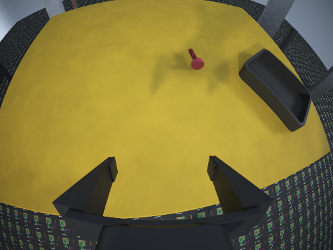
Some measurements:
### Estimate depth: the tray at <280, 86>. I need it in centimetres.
27.8 centimeters

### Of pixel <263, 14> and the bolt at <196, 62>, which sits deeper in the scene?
pixel <263, 14>

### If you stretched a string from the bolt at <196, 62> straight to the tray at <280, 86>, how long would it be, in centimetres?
21.9 centimeters

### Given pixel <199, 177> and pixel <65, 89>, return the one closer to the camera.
pixel <199, 177>

